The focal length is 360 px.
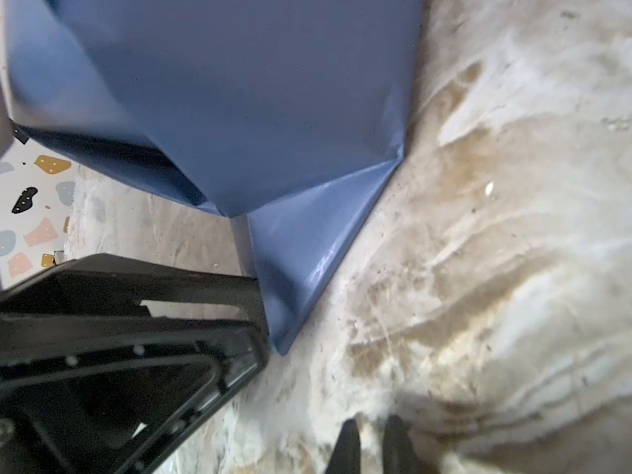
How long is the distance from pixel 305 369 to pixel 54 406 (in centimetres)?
7.1

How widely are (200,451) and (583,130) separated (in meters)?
0.200

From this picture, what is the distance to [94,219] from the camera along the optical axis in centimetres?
44.4

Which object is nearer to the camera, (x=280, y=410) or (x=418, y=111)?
(x=418, y=111)

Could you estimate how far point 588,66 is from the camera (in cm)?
6.6

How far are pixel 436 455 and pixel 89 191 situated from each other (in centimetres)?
51.6

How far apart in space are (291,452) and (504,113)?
0.124 metres

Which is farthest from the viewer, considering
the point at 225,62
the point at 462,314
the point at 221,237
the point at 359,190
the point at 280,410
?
the point at 221,237

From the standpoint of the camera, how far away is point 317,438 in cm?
12.0

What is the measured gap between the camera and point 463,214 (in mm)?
85

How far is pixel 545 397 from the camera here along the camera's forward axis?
67 mm

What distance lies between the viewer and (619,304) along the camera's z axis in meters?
0.058

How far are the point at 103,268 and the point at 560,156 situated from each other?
0.507ft

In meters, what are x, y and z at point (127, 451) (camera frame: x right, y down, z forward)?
(-0.055, 0.060, 0.118)

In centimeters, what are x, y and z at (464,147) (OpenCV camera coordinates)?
(3.9, -2.2, 8.7)

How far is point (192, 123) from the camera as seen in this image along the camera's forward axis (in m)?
0.069

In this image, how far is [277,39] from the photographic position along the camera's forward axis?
6.5 cm

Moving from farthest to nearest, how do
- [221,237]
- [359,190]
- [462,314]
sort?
[221,237] > [359,190] > [462,314]

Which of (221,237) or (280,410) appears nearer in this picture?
(280,410)

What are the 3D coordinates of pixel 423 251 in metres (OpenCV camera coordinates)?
(0.030, 0.004, 0.094)

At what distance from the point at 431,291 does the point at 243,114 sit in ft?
0.198

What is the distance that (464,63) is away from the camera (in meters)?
0.089
